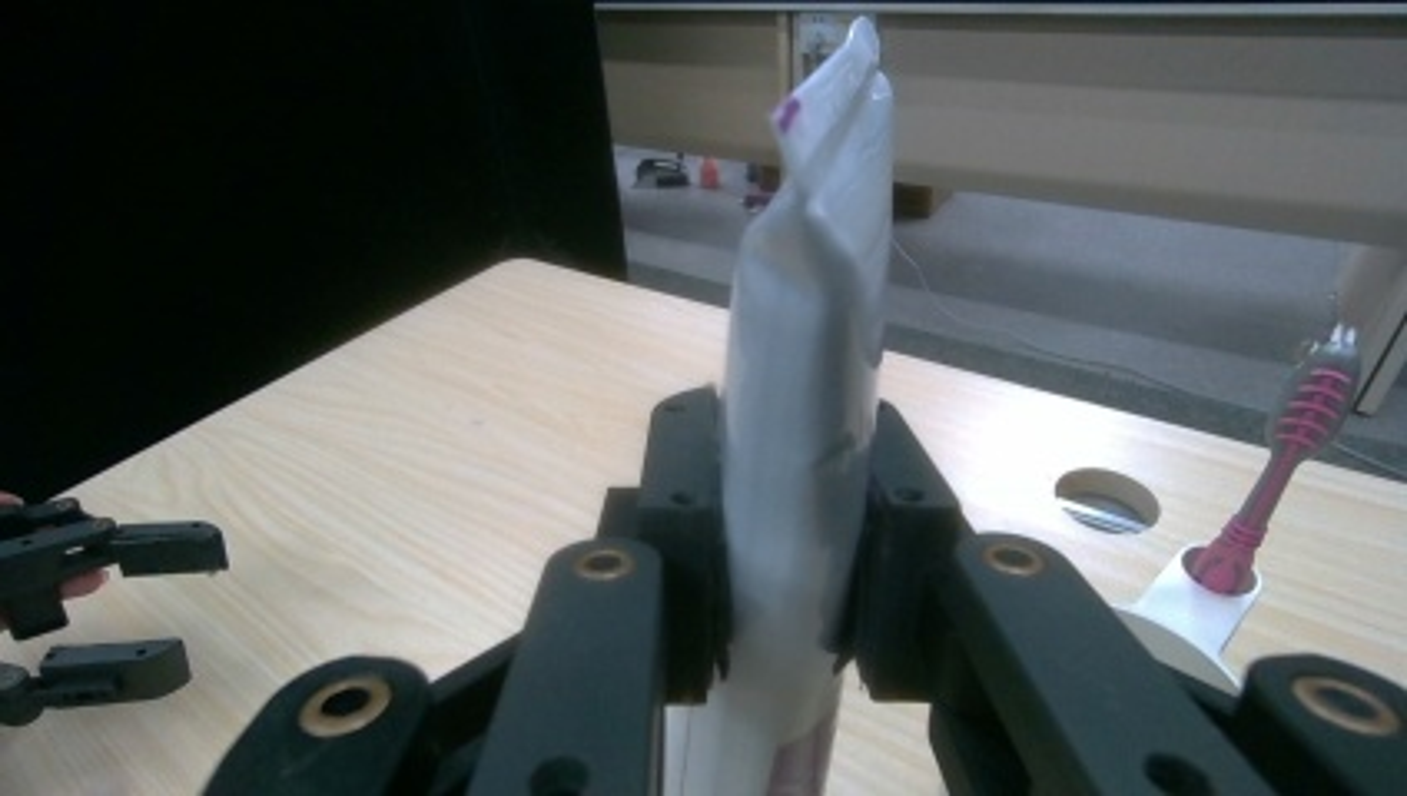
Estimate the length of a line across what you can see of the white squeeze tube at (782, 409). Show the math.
Real size ~ 1.5 cm
Endpoints: (726, 402), (874, 421)
Size in pixels = sqrt((874 - 726)**2 + (421 - 402)**2) = 149 px
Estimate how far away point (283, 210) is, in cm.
115.8
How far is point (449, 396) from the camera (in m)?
0.512
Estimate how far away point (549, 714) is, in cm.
5.3
